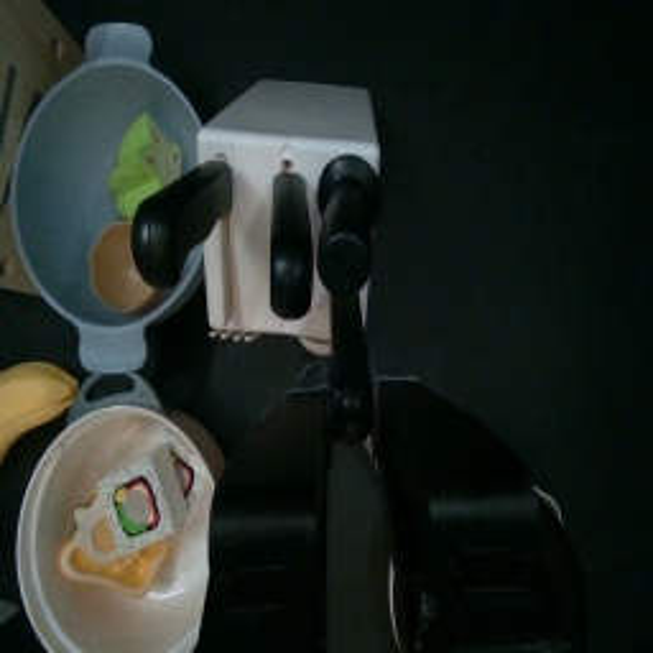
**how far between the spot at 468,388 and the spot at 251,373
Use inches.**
Looks like 5.8 in.

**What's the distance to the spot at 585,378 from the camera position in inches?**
That's 10.7 in.

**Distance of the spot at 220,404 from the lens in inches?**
Around 10.9 in.

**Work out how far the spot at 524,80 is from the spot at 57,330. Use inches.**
Looks like 14.0 in.

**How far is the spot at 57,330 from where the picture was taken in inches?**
Close to 11.0 in.

